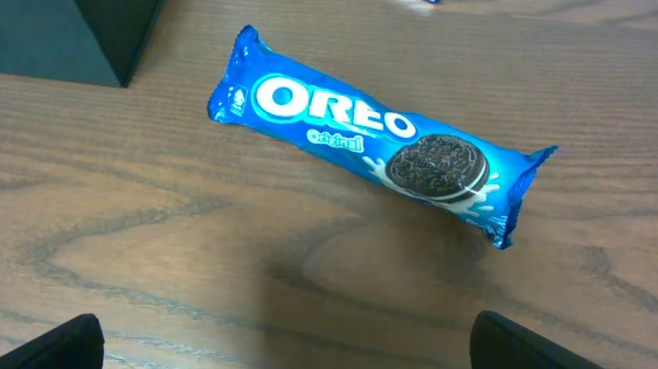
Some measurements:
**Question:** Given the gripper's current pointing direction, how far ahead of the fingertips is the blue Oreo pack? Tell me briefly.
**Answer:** Approx. 118 mm.

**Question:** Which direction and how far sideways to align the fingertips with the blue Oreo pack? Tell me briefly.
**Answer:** Just about 49 mm right.

